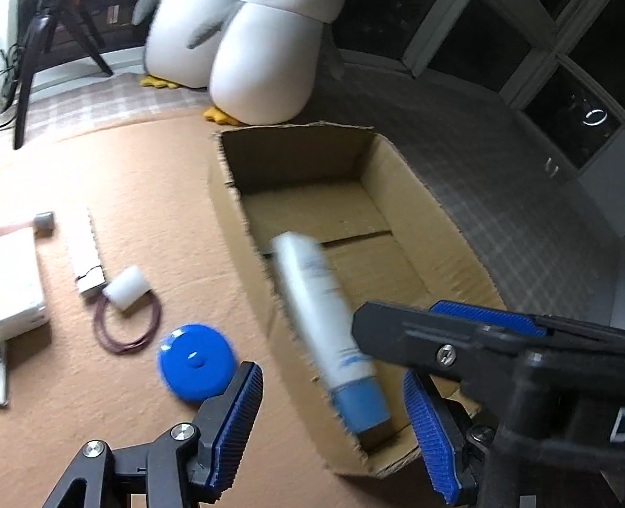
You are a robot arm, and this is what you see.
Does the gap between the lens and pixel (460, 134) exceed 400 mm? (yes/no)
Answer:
Yes.
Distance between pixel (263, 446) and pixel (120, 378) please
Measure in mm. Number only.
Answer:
104
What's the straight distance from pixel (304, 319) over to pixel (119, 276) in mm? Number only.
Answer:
135
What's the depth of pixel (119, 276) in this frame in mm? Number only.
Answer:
201
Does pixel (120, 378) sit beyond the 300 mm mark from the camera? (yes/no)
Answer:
No.
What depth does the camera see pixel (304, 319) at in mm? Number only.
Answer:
202
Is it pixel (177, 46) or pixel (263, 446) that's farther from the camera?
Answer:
pixel (177, 46)
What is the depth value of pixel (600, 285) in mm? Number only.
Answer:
486
